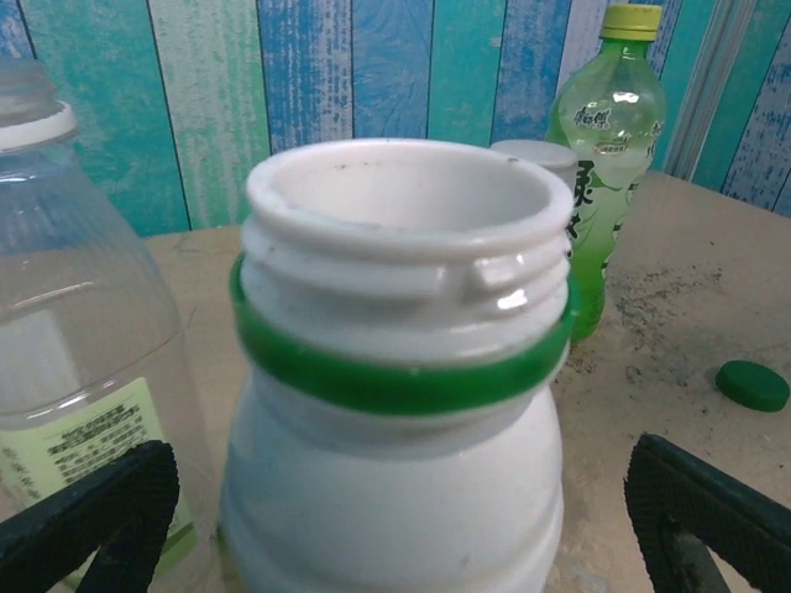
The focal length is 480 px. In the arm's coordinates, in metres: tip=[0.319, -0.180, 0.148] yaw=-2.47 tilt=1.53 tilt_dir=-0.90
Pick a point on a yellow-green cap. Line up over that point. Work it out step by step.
Yellow-green cap: at (632, 17)
Going straight down, the gripper lands: below the image
Error right in the image ≈ 0.122 m
Error up in the image ≈ 0.237 m
Image right, in the arm's axes = (cos(yaw), sin(yaw)) = (cos(-2.47), sin(-2.47)) = (-0.783, -0.622)
Image up, in the arm's axes = (-sin(yaw), cos(yaw)) = (0.622, -0.783)
Move = error right × image right + error up × image up = 0.122 × (-0.783, -0.622) + 0.237 × (0.622, -0.783) = (0.052, -0.261) m
New position = tip + move = (0.319, -0.180) + (0.052, -0.261) = (0.371, -0.441) m
Length of the move = √(0.052² + (-0.261)²) = 0.266 m
Lined up already (within 0.02 m)? 0.266 ≥ 0.02, so no
